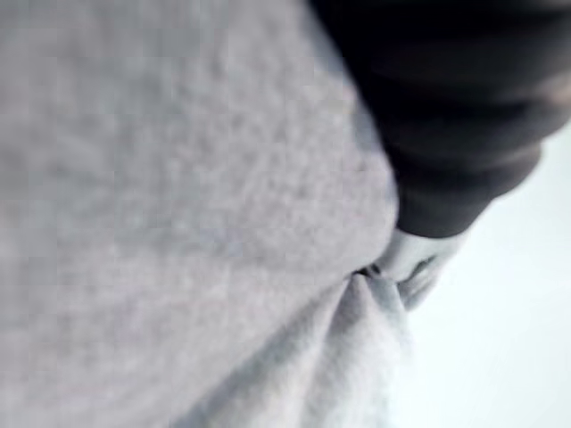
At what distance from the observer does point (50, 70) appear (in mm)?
26

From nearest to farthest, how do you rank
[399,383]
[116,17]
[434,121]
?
1. [116,17]
2. [434,121]
3. [399,383]

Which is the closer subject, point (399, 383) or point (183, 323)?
point (183, 323)

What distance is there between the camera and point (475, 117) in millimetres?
56

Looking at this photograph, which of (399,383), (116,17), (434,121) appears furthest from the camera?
(399,383)

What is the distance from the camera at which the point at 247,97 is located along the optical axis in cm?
3.8

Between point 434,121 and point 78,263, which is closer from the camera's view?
point 78,263

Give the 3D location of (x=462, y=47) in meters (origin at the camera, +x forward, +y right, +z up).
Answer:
(0.046, 0.029, 0.030)

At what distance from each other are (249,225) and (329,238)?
24mm

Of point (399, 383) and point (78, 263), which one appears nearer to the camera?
point (78, 263)

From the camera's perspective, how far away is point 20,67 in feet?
0.082

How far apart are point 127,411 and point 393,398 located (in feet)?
0.238

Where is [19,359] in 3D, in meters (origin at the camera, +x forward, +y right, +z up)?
(0.028, -0.028, -0.014)

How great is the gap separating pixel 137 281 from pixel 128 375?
1.3 cm

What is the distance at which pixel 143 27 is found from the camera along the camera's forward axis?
0.029m

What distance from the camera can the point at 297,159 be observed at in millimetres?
47

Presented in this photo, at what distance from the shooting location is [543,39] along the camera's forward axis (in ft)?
0.141

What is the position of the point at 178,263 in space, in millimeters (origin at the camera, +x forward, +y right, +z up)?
(39, -16, -6)

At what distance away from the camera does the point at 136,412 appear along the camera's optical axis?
37 mm

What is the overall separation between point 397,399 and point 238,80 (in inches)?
3.65

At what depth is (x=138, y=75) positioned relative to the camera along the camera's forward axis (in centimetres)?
3.1
